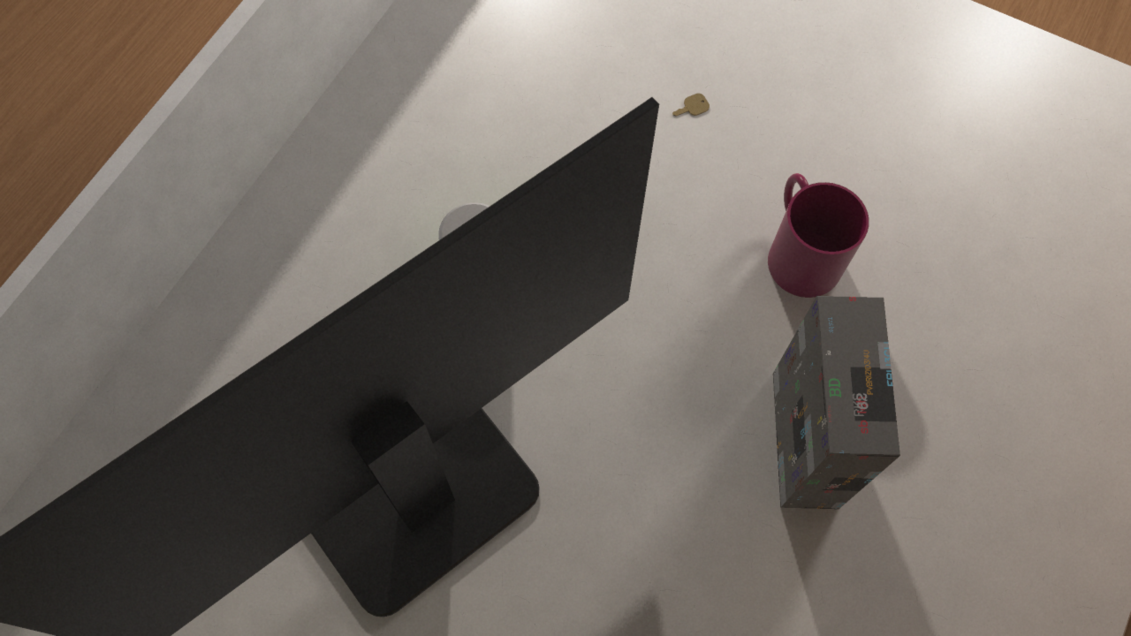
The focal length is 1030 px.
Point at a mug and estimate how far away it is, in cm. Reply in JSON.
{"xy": [820, 228], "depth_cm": 120.0}
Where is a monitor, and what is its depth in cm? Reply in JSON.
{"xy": [342, 405], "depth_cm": 76.4}
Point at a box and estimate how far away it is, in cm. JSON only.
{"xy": [835, 404], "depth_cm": 91.2}
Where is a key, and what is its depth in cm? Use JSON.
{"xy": [694, 105], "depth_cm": 128.4}
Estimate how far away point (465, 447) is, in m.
1.103
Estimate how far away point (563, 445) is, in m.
1.115
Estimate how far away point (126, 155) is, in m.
1.013
